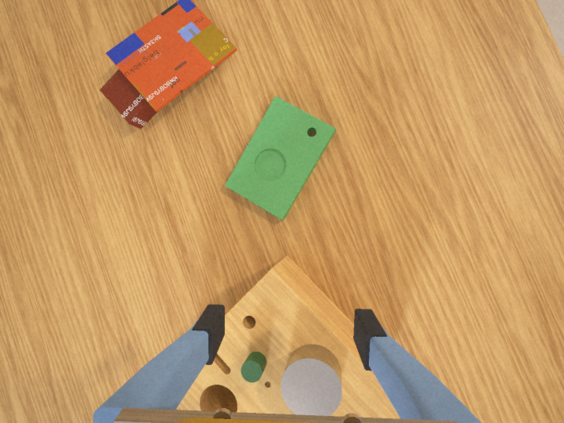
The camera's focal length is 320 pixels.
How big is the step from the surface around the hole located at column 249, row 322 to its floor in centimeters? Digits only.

1.7

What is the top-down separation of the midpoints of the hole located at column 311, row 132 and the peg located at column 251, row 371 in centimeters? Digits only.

19.1

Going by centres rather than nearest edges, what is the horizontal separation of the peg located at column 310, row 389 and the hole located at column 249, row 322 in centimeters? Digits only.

5.9

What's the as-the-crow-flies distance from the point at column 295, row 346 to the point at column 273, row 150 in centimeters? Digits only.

17.5

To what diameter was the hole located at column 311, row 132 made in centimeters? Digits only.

0.9

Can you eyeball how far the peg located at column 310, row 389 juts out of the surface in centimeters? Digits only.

2.3

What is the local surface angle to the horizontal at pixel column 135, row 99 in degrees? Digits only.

0

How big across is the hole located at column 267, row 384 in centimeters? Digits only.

0.5

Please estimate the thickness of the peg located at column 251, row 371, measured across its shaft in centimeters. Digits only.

1.5

